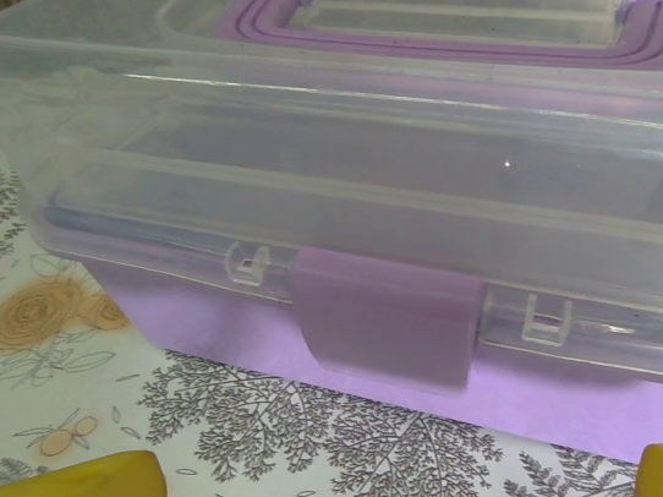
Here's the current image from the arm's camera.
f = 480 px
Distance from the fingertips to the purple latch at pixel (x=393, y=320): 38 mm.
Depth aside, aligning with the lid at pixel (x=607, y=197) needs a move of 44 mm to the right and 47 mm up.
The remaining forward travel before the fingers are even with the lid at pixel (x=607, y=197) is 29 mm.
